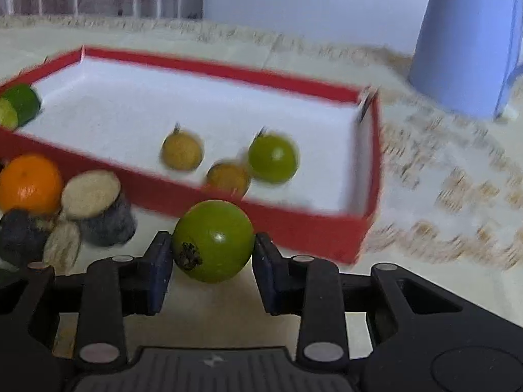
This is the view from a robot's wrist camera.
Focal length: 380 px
Tell me how wide the green fruit at pixel (214,237) is. (Unit: cm) Approx. 2.8 cm.
Report the depth value at the tray. (Unit: cm) Approx. 35.3 cm.
